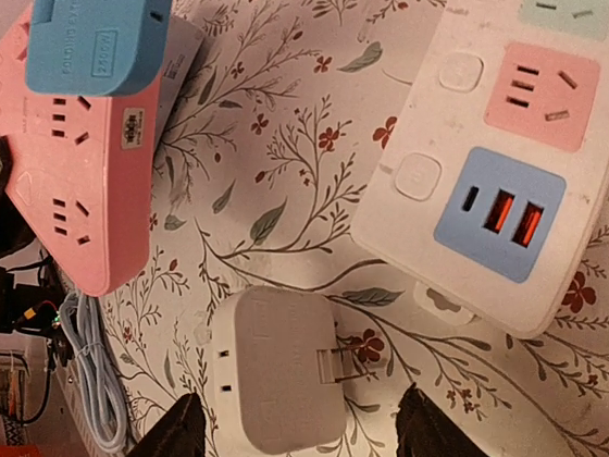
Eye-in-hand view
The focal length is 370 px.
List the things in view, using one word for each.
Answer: adapter, sockets, cable, tablecloth, gripper
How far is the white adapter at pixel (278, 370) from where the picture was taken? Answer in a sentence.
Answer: The camera is separated from the white adapter at pixel (278, 370) by 11.6 centimeters.
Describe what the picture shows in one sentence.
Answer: A dark gripper is positioned around a small white plug adapter on a floral-patterned surface, with a white power strip with pink and blue panels at the upper right and a pink and blue one at the upper left.
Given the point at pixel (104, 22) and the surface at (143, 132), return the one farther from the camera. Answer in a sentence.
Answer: Of the pair the point at pixel (104, 22) and the surface at (143, 132), the one farther out is the surface at (143, 132).
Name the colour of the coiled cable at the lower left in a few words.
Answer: white or light grey
